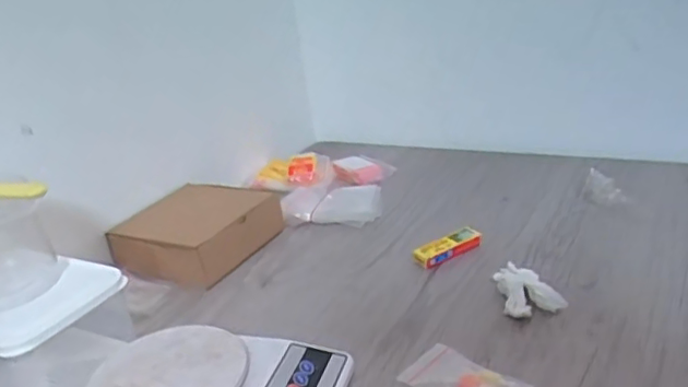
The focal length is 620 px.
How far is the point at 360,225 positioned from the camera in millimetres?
812

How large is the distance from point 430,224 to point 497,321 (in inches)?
8.90

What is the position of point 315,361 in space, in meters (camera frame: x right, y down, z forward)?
(-0.026, 0.148, 0.551)

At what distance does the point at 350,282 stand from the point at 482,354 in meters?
0.186

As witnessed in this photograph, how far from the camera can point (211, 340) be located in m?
0.565

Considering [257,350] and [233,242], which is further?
[233,242]

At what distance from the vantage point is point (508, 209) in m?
0.800

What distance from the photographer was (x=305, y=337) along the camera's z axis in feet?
1.976

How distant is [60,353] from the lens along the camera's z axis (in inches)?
24.39

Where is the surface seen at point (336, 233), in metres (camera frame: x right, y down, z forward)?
(-0.009, 0.051, 0.803)

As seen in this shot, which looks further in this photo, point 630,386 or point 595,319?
point 595,319

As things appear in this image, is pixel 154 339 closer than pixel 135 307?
Yes

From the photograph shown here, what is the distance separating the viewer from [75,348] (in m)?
0.620

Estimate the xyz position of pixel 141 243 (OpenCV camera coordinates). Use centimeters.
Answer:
(-24.1, 5.9, 74.4)

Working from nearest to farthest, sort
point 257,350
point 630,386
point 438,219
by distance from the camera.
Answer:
1. point 630,386
2. point 257,350
3. point 438,219

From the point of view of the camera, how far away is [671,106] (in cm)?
104.2

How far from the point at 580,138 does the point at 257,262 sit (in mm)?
652

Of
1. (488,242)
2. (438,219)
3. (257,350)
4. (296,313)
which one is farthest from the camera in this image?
(438,219)

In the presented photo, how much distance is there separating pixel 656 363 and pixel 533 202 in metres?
0.312

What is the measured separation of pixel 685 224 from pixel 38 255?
0.709 metres

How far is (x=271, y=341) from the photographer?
568mm

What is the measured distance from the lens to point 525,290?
2.014 feet

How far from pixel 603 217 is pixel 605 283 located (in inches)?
5.90
